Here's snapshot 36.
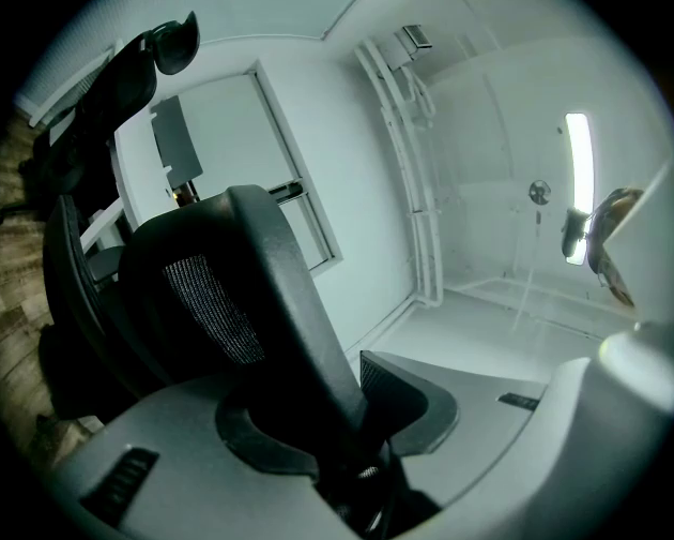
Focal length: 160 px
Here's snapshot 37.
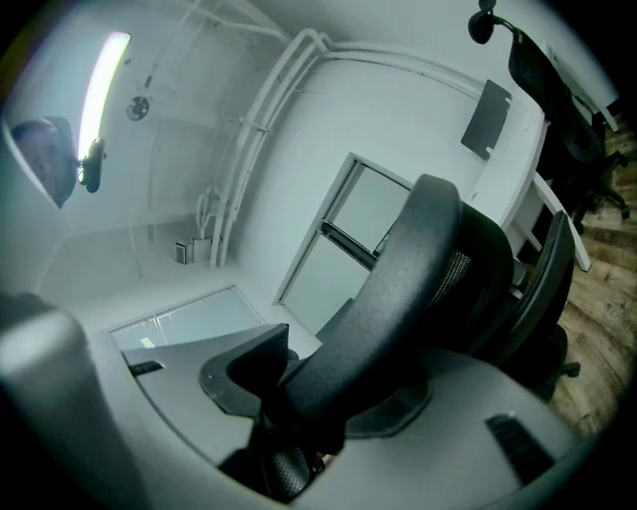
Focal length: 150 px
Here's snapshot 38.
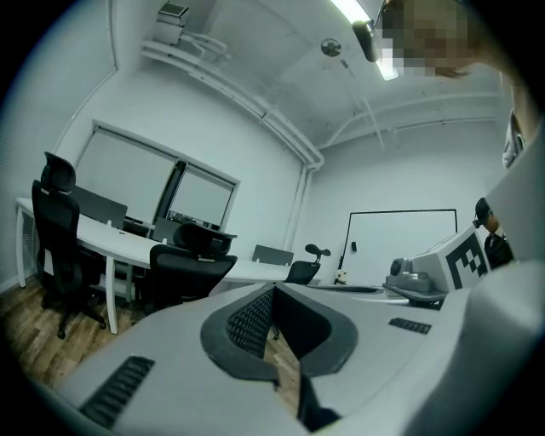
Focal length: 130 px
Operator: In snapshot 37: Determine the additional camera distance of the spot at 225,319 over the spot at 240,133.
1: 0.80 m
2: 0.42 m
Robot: 2
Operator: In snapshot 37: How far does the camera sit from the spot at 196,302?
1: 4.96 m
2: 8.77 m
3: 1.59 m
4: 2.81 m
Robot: 3
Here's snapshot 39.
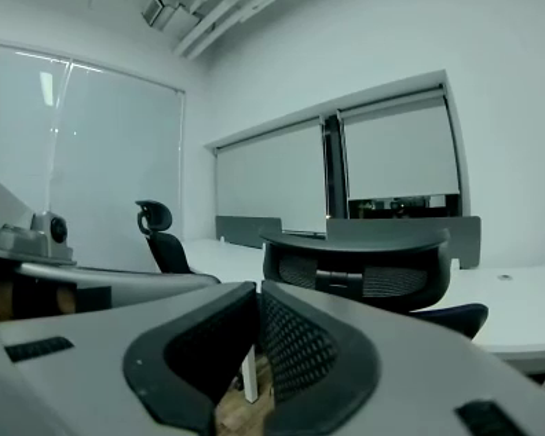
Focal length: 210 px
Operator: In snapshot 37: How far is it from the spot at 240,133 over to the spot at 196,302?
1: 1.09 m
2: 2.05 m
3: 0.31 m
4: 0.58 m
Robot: 2
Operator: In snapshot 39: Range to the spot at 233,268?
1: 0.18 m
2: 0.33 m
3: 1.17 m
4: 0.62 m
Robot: 3
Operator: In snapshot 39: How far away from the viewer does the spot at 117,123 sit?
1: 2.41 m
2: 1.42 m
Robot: 2
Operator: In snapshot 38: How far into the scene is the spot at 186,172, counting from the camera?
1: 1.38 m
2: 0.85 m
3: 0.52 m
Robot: 1
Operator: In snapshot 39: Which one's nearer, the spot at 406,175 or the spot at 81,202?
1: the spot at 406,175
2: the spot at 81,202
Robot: 1
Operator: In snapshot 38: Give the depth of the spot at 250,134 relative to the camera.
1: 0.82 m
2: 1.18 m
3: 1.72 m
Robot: 3
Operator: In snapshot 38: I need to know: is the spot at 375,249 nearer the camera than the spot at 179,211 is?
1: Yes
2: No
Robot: 1
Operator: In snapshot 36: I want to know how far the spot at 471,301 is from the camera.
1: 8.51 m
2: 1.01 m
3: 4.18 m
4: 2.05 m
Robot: 4
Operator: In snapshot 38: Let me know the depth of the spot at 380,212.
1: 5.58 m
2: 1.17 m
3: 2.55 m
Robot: 2
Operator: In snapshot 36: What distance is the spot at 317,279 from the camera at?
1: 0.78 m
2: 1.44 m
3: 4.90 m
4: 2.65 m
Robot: 2
